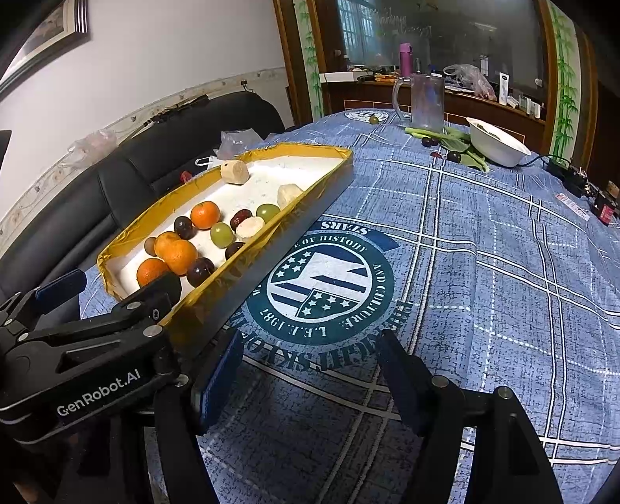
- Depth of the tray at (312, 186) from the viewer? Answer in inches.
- about 8.6 inches
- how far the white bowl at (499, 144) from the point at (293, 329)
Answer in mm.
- about 450 millimeters
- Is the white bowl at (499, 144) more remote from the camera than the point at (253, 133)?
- no
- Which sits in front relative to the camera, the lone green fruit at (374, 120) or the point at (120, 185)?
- the lone green fruit at (374, 120)
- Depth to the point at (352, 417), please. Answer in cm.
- about 11.1 centimeters
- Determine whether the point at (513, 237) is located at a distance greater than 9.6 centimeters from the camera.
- yes
